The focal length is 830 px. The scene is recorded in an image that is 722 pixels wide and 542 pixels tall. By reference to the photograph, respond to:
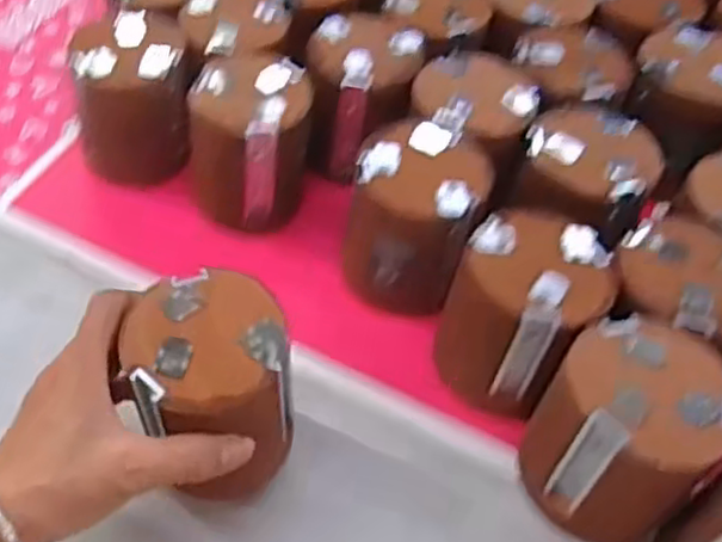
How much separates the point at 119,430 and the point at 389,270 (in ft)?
0.70

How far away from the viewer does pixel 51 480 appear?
338 mm

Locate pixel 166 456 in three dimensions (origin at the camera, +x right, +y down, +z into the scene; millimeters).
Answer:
(-87, 81, 362)

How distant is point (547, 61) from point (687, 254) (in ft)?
0.57

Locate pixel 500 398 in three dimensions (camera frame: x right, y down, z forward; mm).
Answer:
(77, 72, 502)

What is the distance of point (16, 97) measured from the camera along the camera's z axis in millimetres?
641

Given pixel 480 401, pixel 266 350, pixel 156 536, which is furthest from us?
pixel 480 401

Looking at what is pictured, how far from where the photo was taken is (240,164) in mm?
527

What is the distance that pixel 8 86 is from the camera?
0.65 meters

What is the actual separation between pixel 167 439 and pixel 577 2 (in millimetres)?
453

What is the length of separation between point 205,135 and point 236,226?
0.08m

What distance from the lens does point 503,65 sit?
573mm

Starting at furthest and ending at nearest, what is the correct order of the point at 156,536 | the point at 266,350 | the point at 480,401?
1. the point at 480,401
2. the point at 156,536
3. the point at 266,350

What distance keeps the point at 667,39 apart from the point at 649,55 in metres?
0.02

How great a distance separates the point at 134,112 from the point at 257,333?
0.23 m

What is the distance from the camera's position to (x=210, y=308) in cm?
39.1

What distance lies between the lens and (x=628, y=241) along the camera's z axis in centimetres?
48.9

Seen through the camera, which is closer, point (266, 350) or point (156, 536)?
point (266, 350)

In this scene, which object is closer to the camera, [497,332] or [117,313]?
[117,313]

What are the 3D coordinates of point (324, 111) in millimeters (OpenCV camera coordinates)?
(-27, -110, 563)

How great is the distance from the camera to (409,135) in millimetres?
516

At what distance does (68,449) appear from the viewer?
1.138ft
